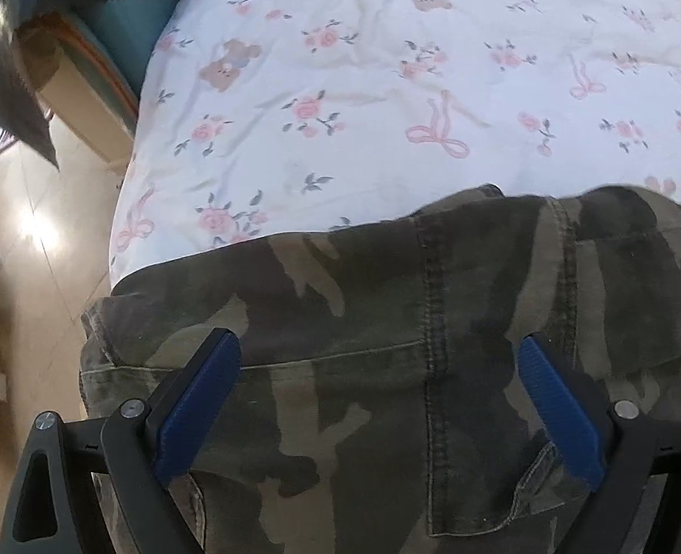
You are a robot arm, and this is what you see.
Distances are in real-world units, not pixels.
What is the direct line distance between the spot at pixel (460, 510) and the spot at pixel (307, 522)?
~7.0cm.

Camera distance of the spot at pixel (307, 522)?
~14.1cm.

distance from camera to the spot at pixel (90, 296)?
~75.0cm.

Estimate the distance that separates the spot at pixel (315, 40) and the spot at pixel (582, 440).
~32.8cm.

What's the range from the camera to the spot at pixel (315, 40)?
~26.4cm.

What's the depth of the spot at pixel (331, 23) in this frame?
~26.7cm.

how far away is the spot at pixel (322, 22) from the camera in this shot
~26.8cm.

